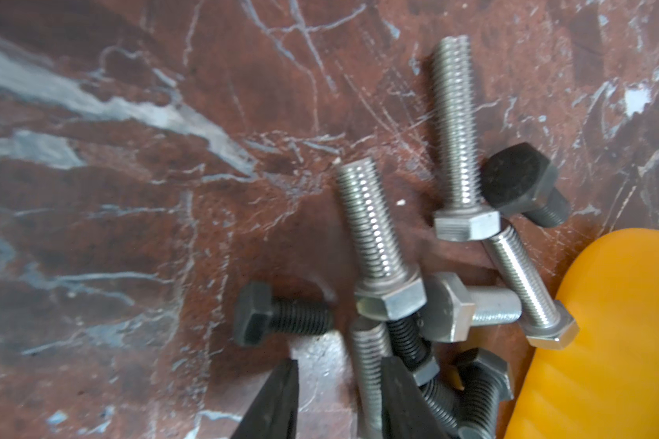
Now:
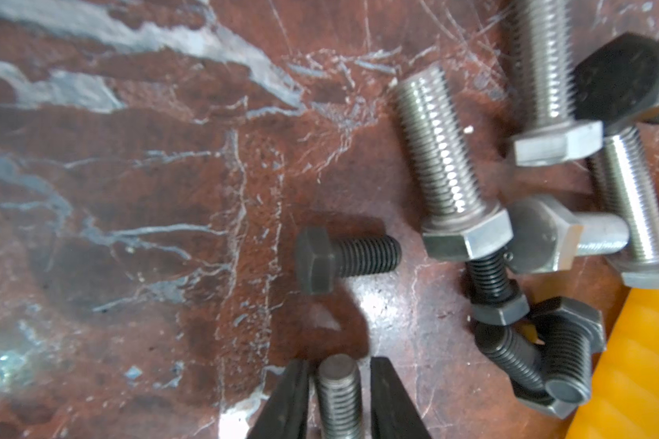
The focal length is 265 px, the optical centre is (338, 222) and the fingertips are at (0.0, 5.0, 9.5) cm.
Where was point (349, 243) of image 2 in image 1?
[288, 303]
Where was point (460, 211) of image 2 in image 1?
[387, 275]
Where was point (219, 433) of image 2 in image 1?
out of view
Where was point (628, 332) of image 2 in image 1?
[533, 383]
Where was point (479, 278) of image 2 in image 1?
[397, 340]
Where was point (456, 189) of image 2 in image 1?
[384, 257]
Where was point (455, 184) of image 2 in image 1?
[383, 253]
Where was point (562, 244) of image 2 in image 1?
[457, 320]
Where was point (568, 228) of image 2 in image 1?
[462, 307]
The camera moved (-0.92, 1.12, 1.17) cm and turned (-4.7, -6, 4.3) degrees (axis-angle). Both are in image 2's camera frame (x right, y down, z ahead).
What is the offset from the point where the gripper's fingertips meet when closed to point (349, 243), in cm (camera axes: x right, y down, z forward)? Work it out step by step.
Same point in image 1: (288, 303)
Lens distortion: small, but non-square pixels can throw off triangulation
Depth ≈ 7.9 cm
Right of the camera = (x − centre x) × depth ÷ focal length = (349 − 338) × 7.9 ÷ 265 = 0.3 cm
Down from the camera = (y − centre y) × depth ÷ focal length = (243 − 222) × 7.9 ÷ 265 = 0.6 cm
Offset = (right, down, depth) − fingertips = (0.3, 0.6, 7.9) − (0.0, 5.0, 9.5) = (0.3, -4.4, -1.6) cm
Between the fingers? no
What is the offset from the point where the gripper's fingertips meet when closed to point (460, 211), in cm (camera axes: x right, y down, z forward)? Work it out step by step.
Same point in image 1: (387, 275)
Lens distortion: small
With the camera's turn undone = (387, 275) rotated by (4.7, 6, -4.3) degrees = (419, 249)
Parallax in x = 419 − 460 = -41 px
Pixels from centre = 419 − 338 = 81 px
Depth = (focal length × move right − pixels from centre × move ahead) ÷ parallax = (265 × (-0.92) − 81 × 1.17) ÷ (-41) = (-243.8 − 94.77) ÷ (-41) = -338.57 ÷ (-41) = 8.3 cm
Right of the camera = (x − centre x) × depth ÷ focal length = (460 − 338) × 8.3 ÷ 265 = 3.8 cm
Down from the camera = (y − centre y) × depth ÷ focal length = (211 − 222) × 8.3 ÷ 265 = -0.3 cm
Offset = (right, down, depth) − fingertips = (3.8, -0.3, 8.3) − (0.0, 5.0, 9.5) = (3.8, -5.3, -1.2) cm
Between the fingers? no
